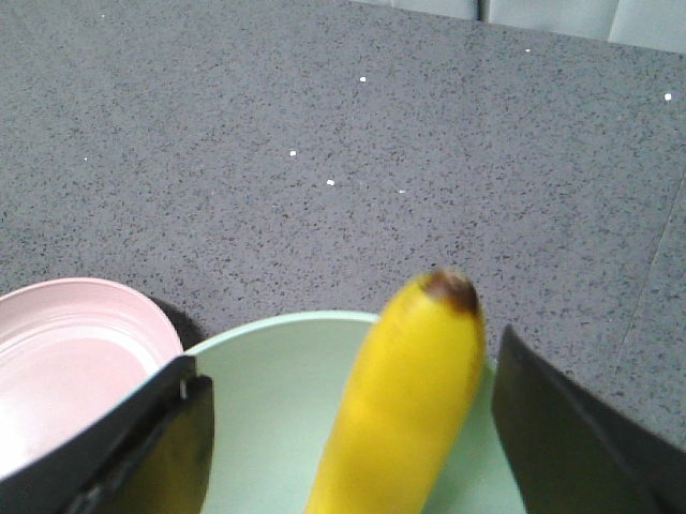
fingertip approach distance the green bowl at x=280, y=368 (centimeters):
9.2
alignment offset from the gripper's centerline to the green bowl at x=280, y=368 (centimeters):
left 2.9, then down 5.7
